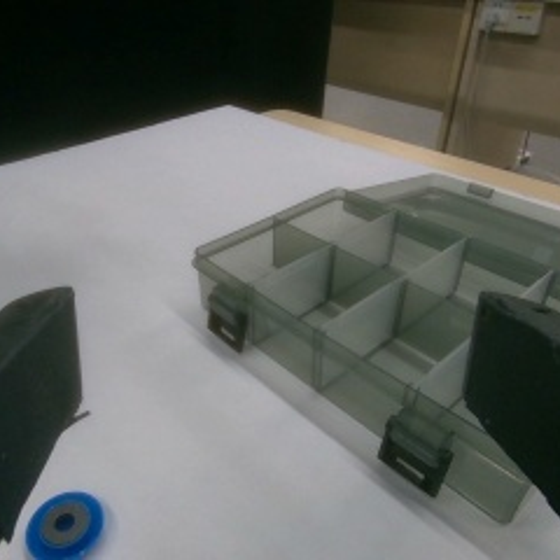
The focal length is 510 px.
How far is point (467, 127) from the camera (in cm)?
161.0
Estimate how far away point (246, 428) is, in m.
0.236
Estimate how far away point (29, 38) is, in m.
0.806
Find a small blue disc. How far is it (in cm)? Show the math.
Position in the image: (66, 521)
Opposite edges: (29, 526), (101, 526)
Apparent size = 101 − 29 = 72 px
True size ≈ 2.8 cm
Depth = focal length × true size ÷ apparent size = 510 × 2.8 ÷ 72 = 19.8 cm
